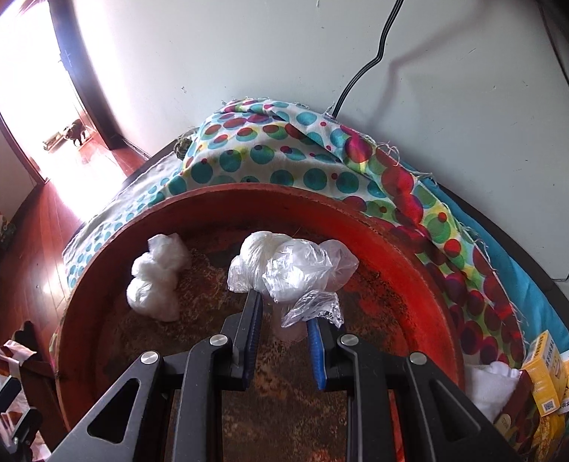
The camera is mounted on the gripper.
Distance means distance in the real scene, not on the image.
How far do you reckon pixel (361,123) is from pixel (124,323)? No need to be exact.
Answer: Looks like 349mm.
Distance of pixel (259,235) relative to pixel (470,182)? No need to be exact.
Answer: I'd say 257mm.
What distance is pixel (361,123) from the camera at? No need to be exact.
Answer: Somewhere near 265mm.
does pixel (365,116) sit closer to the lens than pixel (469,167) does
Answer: nope
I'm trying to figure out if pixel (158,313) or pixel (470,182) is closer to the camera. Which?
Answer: That would be pixel (158,313).
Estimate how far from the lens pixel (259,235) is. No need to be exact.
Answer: It's about 136mm away.
